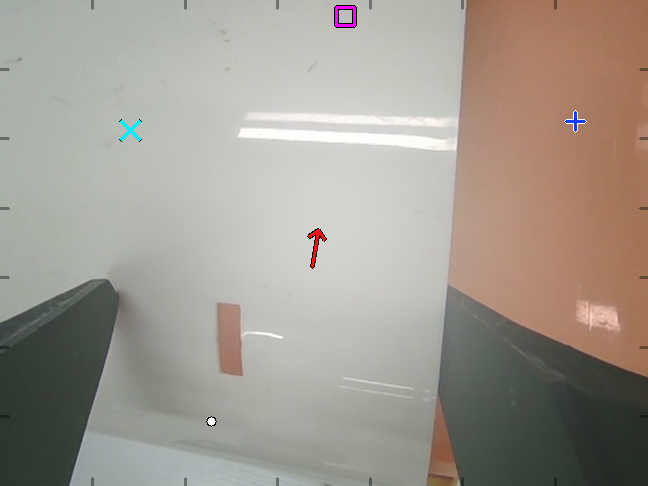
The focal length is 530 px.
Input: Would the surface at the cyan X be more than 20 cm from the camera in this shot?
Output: no
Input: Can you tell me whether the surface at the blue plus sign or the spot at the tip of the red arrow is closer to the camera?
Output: the spot at the tip of the red arrow
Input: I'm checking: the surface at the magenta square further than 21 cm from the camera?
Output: no
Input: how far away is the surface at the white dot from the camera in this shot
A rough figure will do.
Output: approximately 15 cm
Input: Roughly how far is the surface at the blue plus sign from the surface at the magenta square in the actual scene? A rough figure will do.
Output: approximately 10 cm
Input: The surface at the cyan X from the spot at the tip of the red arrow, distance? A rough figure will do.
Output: approximately 6 cm
